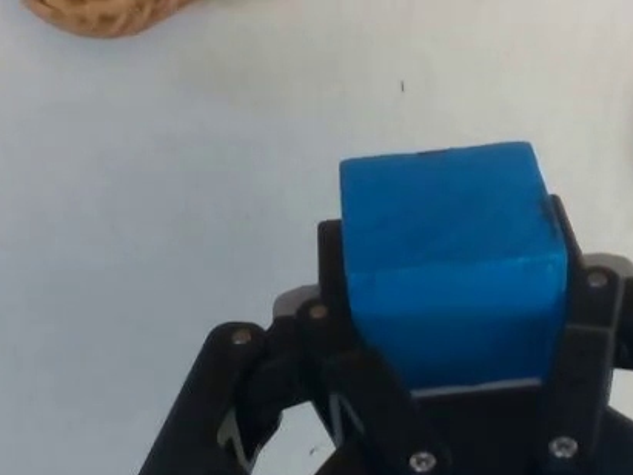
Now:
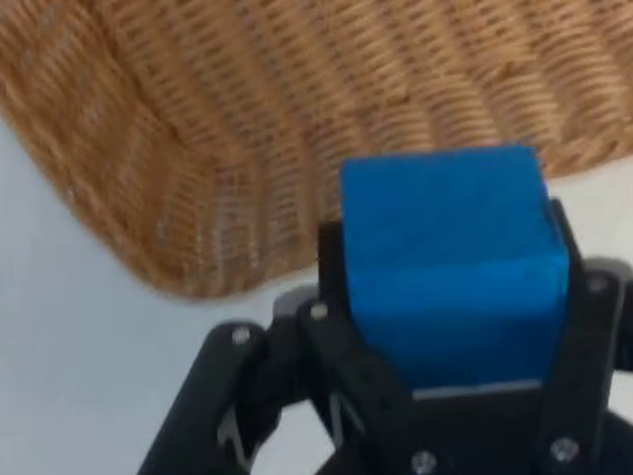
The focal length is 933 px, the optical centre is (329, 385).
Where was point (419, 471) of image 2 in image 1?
moved
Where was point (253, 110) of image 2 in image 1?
out of view
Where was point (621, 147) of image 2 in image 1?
out of view
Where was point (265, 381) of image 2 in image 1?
moved
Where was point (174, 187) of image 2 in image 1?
out of view
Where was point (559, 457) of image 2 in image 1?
moved
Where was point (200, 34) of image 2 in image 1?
out of view
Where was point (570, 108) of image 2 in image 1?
out of view
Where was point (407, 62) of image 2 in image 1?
out of view
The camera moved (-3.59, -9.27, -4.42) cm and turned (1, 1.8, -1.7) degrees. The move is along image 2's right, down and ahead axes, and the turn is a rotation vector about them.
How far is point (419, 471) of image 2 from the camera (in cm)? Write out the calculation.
In image 1: it moved, so can't triangulate
Estimated depth ~ 13.3 cm
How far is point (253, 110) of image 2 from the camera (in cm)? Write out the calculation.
In image 1: out of view, so can't triangulate
Estimated depth ~ 39.3 cm
